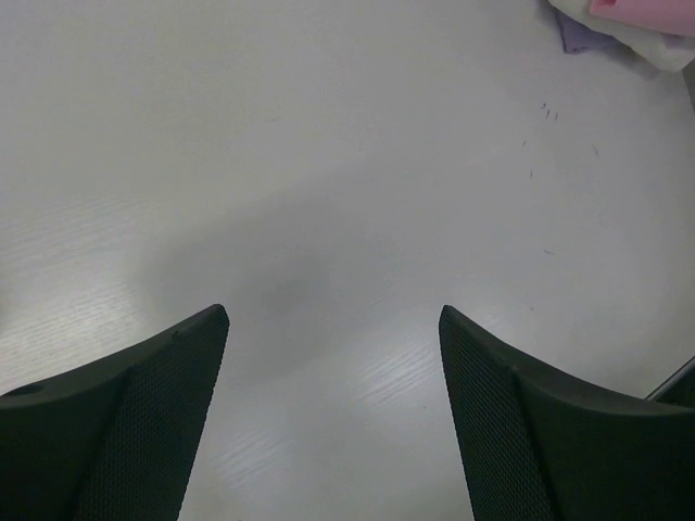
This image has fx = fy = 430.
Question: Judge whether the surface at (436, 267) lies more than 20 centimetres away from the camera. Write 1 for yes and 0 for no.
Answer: 1

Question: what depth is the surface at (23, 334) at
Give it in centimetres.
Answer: 30.9 centimetres

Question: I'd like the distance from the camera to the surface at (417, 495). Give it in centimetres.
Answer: 42.8 centimetres

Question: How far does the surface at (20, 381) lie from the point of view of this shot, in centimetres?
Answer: 30.7 centimetres

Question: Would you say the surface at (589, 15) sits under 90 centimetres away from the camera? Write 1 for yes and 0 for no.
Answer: 1

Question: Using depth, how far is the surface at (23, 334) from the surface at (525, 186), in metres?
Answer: 0.506 metres

